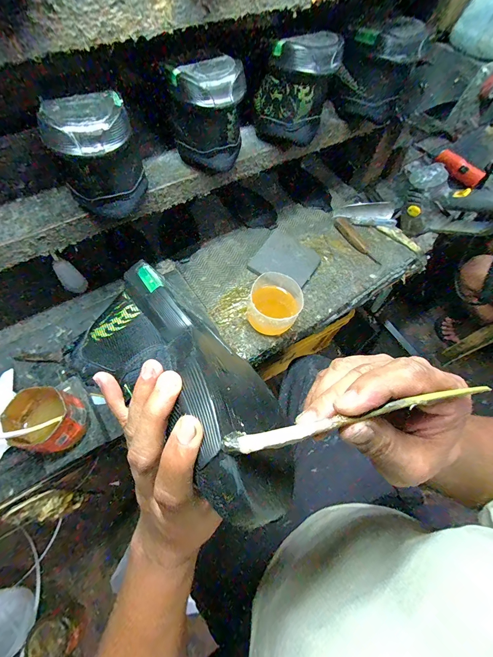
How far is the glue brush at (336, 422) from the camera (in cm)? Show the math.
Opposite edges: (221, 446), (491, 389)
Real size across the view ≈ 14.3 cm
Size in pixels = √((491 - 221)² + (446 - 389)²) = 276 px
Focal length ≈ 290 px
Depth = focal length × real size / size in pixels = 290 × 14.3 / 276 = 15.0 cm
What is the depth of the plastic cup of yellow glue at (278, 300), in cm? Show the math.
Opposite edges: (275, 272), (275, 336)
Real size across the view ≈ 11.6 cm
Size in pixels = 336 - 272 = 64 px
Depth = focal length × real size / size in pixels = 290 × 11.6 / 64 = 52.6 cm
